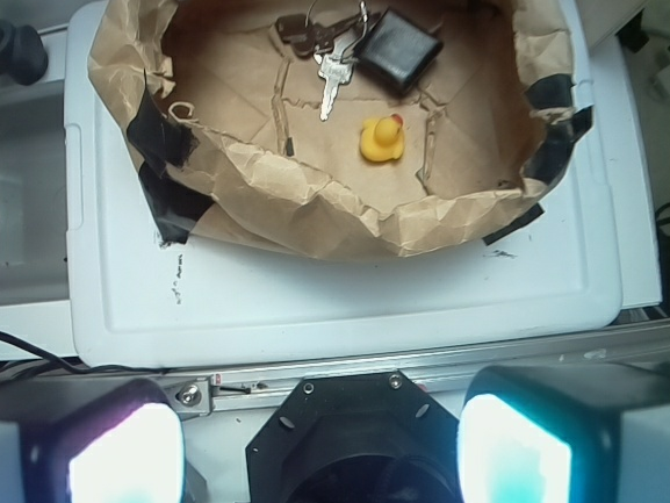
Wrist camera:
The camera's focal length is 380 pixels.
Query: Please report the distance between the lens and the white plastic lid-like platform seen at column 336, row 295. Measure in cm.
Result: The depth is 28.5 cm.
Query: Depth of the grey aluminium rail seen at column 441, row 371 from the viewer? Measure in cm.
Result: Roughly 28.4 cm.
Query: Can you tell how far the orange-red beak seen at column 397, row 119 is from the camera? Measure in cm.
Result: 27.5 cm.
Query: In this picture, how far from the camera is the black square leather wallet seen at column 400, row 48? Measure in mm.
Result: Maybe 276 mm.
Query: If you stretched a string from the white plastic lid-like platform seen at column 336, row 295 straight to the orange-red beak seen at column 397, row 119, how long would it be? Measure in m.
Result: About 0.134 m apart.
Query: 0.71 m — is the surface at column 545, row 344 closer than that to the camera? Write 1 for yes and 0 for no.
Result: 1
